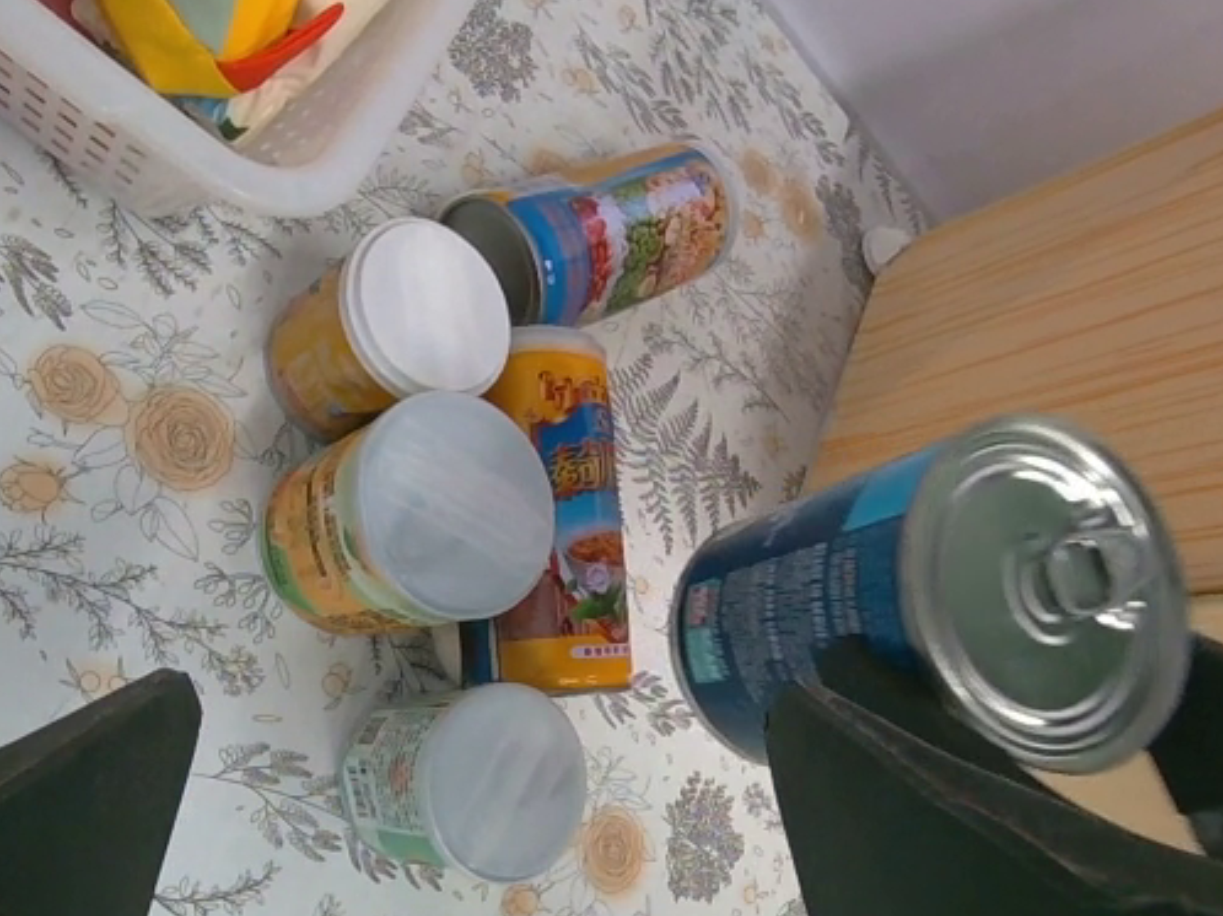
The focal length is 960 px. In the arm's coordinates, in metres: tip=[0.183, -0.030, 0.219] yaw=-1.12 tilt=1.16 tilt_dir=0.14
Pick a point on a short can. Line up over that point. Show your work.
Short can: pixel (998, 558)
Going straight down, the gripper lands at: (113, 728)
Gap right in the image ~ 0.137 m
Gap up in the image ~ 0.037 m
Image right, in the arm's axes = (cos(yaw), sin(yaw)) = (cos(-1.12), sin(-1.12)) = (0.436, -0.900)
Image up, in the arm's axes = (-sin(yaw), cos(yaw)) = (0.900, 0.436)
Move = gap right * image right + gap up * image up = 0.137 * (0.436, -0.900) + 0.037 * (0.900, 0.436) = (0.093, -0.107) m
New position = tip + move = (0.183, -0.030) + (0.093, -0.107) = (0.276, -0.137) m
Distance to move = sqrt(0.093**2 + (-0.107)**2) = 0.142 m
Lined up already (within 0.02 m)? 0.142 >= 0.02, so no
